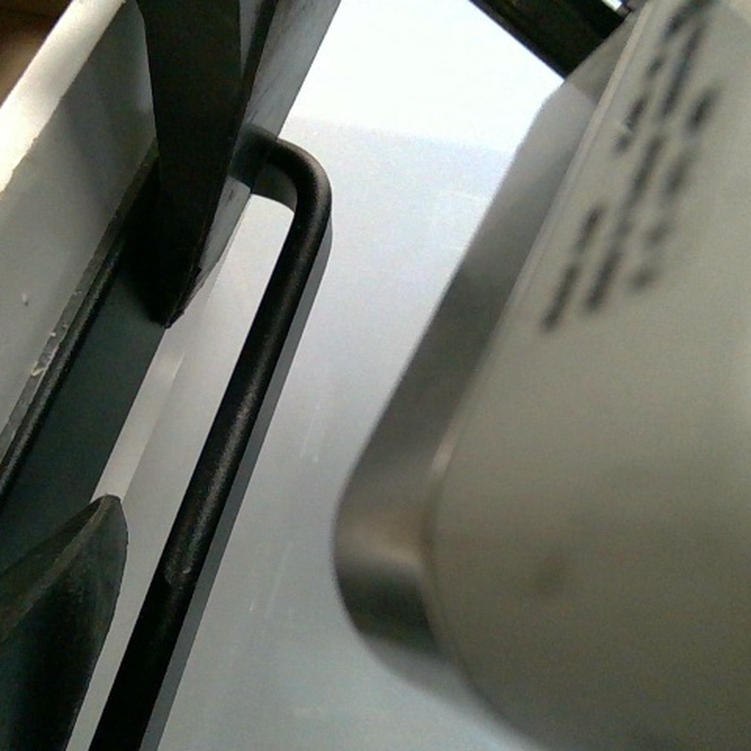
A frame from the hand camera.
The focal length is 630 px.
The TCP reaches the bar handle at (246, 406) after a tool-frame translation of 1.9 cm to the left, 1.7 cm up and 0.7 cm forward.
